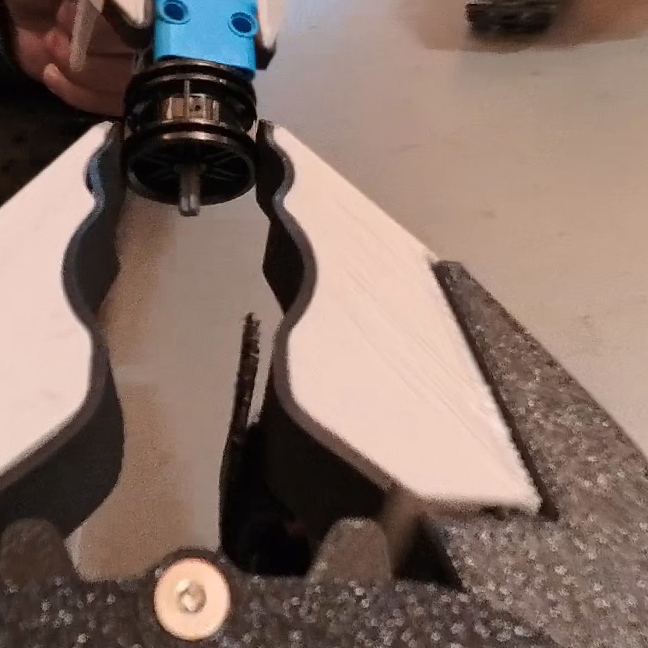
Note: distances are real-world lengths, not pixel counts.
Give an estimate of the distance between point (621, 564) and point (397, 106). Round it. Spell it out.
Twenty-five centimetres.
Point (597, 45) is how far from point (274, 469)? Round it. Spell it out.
Twenty-nine centimetres.
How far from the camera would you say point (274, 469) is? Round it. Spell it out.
Eight centimetres.
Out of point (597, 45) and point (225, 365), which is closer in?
Point (225, 365).
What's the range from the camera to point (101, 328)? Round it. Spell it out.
Twenty-three centimetres.
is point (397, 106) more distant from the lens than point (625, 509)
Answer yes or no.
Yes.
